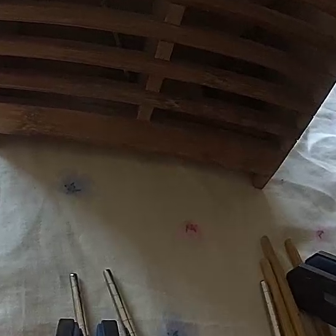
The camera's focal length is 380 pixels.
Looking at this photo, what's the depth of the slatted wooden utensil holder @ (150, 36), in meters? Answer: 0.131
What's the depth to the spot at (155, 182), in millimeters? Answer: 172
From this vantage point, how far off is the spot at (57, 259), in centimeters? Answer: 13.2
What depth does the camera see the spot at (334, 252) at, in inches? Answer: 7.1
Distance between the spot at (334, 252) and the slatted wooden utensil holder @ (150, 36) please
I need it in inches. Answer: 5.3
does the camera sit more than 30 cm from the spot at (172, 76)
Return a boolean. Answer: false
